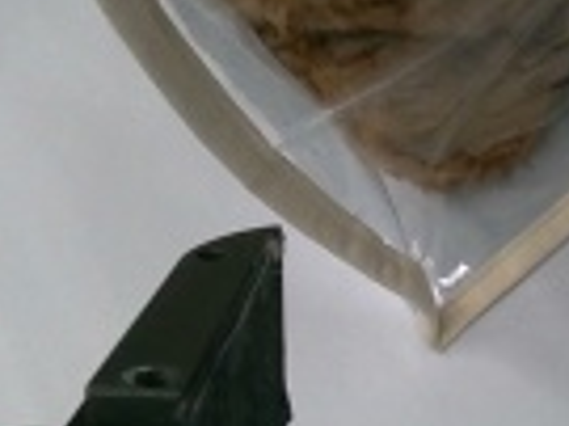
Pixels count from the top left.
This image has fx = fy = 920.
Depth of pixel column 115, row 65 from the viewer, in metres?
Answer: 0.384
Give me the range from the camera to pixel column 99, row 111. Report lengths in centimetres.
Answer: 37.6
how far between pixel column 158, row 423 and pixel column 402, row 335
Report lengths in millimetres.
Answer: 211
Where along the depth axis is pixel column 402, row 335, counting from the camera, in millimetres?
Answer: 276
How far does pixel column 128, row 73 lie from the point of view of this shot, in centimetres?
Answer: 37.8
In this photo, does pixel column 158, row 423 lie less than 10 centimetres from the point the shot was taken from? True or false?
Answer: True
